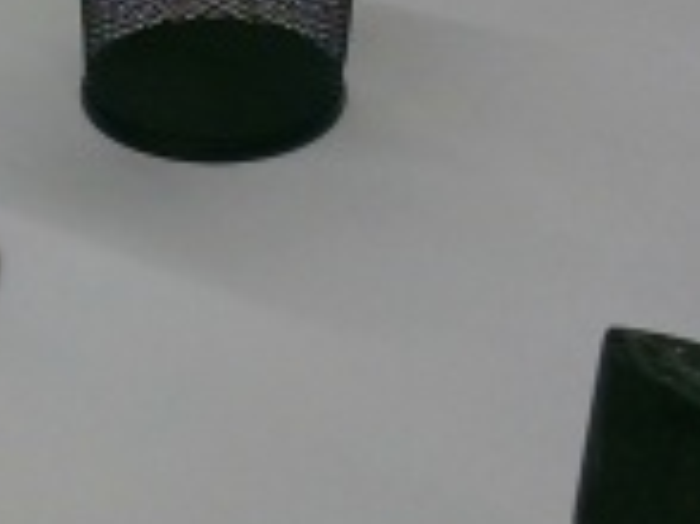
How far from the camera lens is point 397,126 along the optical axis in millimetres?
327

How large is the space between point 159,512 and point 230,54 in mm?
134

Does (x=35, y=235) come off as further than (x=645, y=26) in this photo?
No

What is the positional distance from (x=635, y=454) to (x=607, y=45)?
11.95 inches

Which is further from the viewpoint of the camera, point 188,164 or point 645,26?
point 645,26

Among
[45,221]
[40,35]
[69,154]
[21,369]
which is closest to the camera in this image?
[21,369]

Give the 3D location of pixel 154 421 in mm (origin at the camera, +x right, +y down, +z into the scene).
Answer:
(-42, 34, 220)

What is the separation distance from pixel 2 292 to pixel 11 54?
0.426ft

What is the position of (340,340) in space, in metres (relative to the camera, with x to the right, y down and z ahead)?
(-0.003, 0.018, 0.248)

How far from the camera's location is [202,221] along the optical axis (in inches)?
11.01

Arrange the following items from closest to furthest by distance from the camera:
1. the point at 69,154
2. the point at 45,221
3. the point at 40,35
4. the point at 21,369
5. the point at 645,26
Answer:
1. the point at 21,369
2. the point at 45,221
3. the point at 69,154
4. the point at 40,35
5. the point at 645,26

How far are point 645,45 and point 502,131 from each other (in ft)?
0.265

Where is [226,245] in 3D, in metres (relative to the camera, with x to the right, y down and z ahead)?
(-0.033, -0.004, 0.272)

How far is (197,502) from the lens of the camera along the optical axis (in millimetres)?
204

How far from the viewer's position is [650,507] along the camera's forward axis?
0.095m

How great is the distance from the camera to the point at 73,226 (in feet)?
0.889

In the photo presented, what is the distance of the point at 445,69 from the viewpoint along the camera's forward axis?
1.178 feet

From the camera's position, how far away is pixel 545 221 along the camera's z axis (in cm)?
29.5

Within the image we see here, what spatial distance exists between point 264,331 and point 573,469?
7.3 centimetres

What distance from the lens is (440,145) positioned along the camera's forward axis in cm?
32.1

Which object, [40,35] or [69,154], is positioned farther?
[40,35]

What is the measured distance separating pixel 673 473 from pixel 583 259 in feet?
0.636

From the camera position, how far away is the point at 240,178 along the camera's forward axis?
0.298 meters
